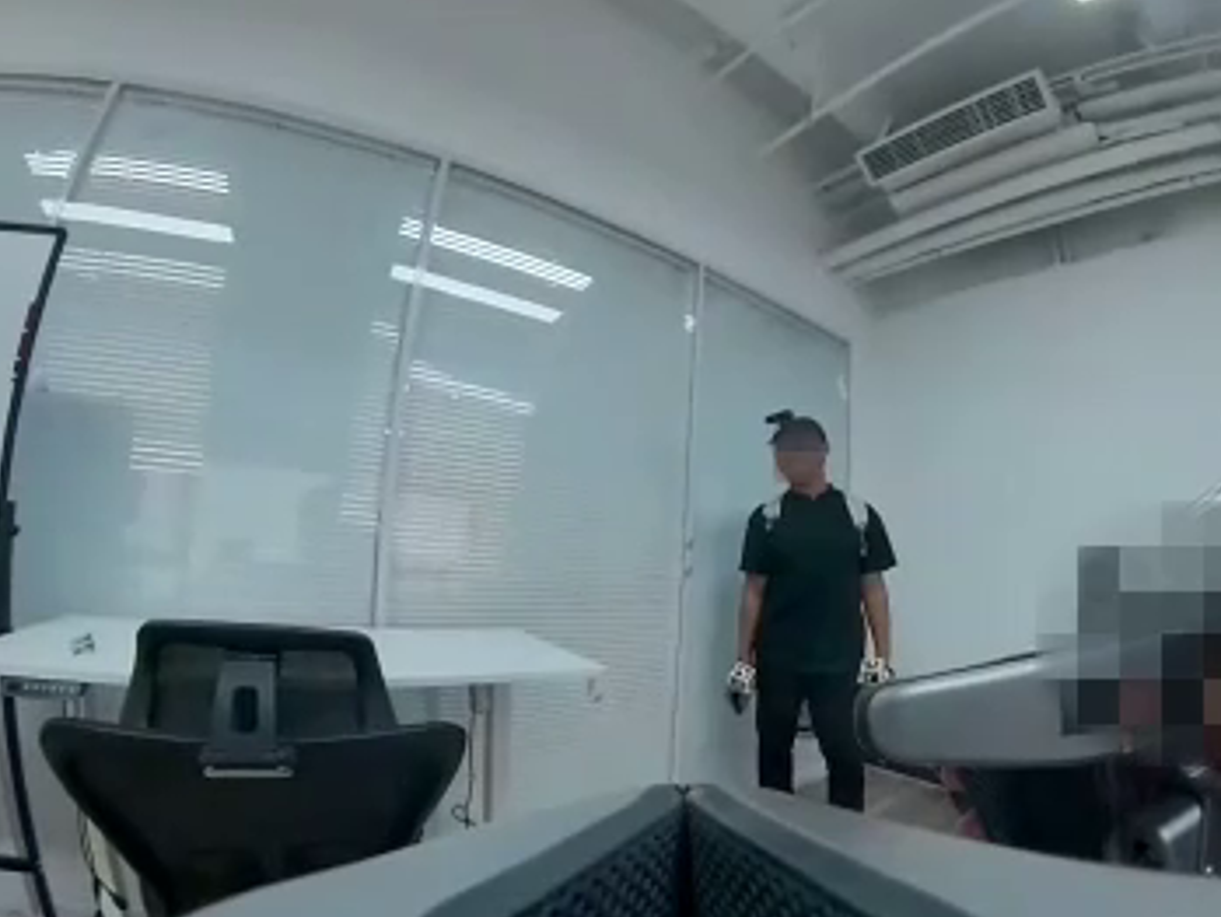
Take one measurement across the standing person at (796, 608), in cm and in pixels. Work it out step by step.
Actual size ≈ 56.2 cm
Endpoints: (741, 604), (888, 616)
Size in the image = √((888 - 741)² + (616 - 604)²) = 147 px
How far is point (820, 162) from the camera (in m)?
2.573
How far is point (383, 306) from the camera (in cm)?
132.4
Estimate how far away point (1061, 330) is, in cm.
202.5
